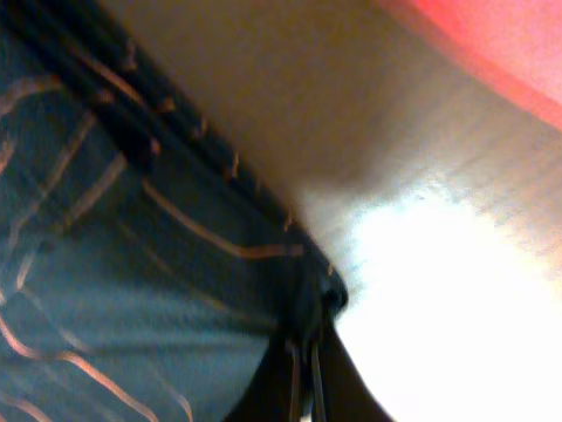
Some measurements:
Tell me how far into the scene point (139, 117) sits, measured from the camera.
Answer:
8.0 cm
Where in the image can you see the patterned cloth?
Answer:
(108, 235)
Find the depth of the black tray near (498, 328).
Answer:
no black tray in view
